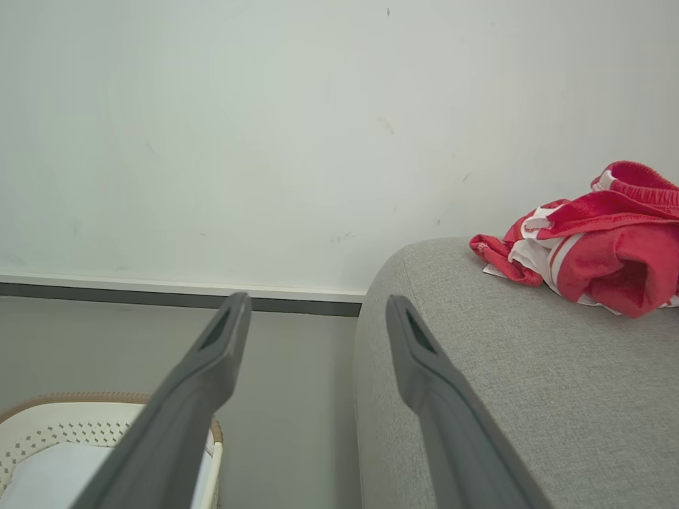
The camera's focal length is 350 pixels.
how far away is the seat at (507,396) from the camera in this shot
Somewhere near 9.6 inches.

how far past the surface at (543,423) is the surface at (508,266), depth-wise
Looks like 5.1 inches.

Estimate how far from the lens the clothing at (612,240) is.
The camera is 10.5 inches from the clothing at (612,240).

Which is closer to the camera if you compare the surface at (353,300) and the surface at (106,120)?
Closer: the surface at (106,120)

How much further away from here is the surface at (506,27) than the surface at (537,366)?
I'd say 11.5 inches.

